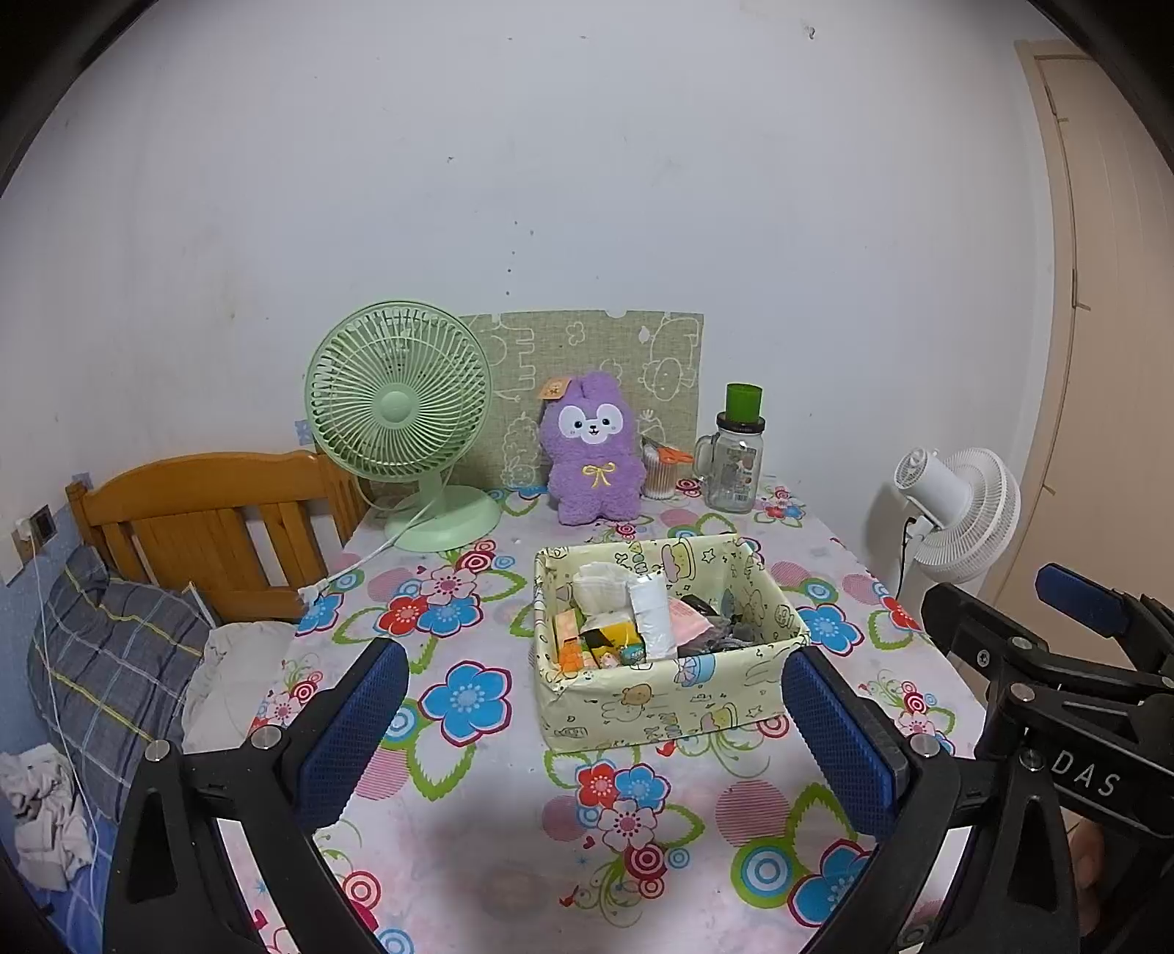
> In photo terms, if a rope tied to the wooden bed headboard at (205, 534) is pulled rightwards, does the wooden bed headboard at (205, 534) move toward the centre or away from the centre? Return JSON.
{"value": "toward the centre"}
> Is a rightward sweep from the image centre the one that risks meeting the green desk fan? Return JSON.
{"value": "no"}
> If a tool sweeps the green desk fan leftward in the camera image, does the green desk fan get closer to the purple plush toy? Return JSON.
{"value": "no"}
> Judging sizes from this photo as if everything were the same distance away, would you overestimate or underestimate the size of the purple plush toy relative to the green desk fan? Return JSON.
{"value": "underestimate"}
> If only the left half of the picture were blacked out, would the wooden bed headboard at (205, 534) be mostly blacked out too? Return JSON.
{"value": "yes"}
